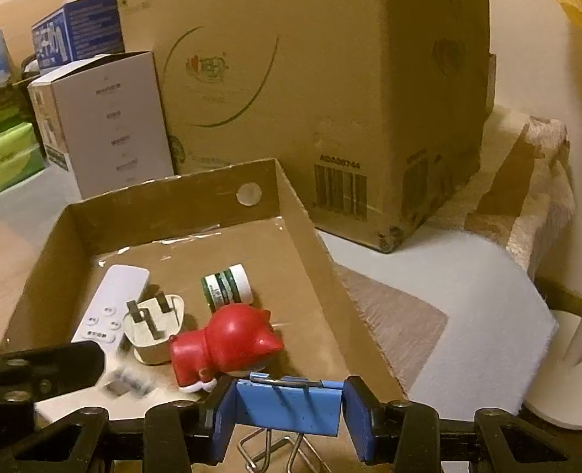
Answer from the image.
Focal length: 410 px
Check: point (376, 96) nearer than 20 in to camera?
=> Yes
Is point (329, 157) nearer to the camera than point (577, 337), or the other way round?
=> Point (329, 157).
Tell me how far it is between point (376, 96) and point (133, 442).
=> Straight line: 11.0 in.
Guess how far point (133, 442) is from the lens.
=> Depth: 3.1 in.
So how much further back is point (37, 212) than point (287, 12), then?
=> My estimate is 8.3 in.
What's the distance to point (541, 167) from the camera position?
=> That's 18.4 in.
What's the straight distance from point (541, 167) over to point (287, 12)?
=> Around 14.9 in, point to point.
